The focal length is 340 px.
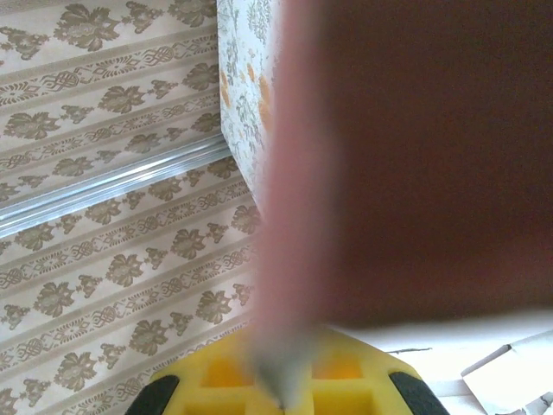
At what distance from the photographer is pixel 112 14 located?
39.9cm

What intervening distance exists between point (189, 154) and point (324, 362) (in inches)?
28.47

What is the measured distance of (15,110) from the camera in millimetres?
461

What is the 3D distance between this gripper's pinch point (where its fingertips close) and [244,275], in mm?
630

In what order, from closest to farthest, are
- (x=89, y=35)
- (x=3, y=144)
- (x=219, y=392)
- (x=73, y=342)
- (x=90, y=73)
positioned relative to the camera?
1. (x=219, y=392)
2. (x=89, y=35)
3. (x=90, y=73)
4. (x=3, y=144)
5. (x=73, y=342)

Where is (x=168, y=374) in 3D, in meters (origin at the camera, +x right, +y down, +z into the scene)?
(-0.021, 0.032, 0.064)

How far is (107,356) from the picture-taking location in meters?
0.629

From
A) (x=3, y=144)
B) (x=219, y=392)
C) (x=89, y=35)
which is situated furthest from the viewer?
(x=3, y=144)

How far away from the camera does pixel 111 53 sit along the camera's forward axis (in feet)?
1.464

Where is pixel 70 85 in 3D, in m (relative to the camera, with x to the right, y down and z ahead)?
(-0.290, -0.170, 0.464)

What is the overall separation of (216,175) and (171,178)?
0.099m

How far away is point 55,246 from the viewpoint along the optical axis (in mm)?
674

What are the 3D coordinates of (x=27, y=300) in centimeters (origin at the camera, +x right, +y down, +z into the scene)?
(-48.2, 17.9, 63.9)

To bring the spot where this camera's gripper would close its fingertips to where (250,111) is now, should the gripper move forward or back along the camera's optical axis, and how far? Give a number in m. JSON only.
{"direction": "forward", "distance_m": 0.375}

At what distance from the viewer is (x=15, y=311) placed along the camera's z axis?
63.0 centimetres

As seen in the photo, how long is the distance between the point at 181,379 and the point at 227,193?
2.316 ft

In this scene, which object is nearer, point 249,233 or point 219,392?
point 219,392

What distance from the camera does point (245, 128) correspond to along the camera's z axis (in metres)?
0.523

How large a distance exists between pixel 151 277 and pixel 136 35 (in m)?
0.449

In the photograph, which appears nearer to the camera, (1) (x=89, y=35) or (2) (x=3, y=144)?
(1) (x=89, y=35)

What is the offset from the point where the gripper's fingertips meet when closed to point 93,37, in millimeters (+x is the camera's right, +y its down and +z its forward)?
(-231, -246, 321)

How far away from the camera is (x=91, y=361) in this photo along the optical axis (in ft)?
2.043

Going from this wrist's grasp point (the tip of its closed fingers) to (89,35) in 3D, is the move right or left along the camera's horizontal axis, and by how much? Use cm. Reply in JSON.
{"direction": "left", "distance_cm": 23.4}

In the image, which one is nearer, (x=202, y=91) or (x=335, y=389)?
(x=335, y=389)

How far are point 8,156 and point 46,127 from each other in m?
0.087

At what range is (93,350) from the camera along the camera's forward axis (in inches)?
24.77

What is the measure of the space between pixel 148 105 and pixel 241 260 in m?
0.353
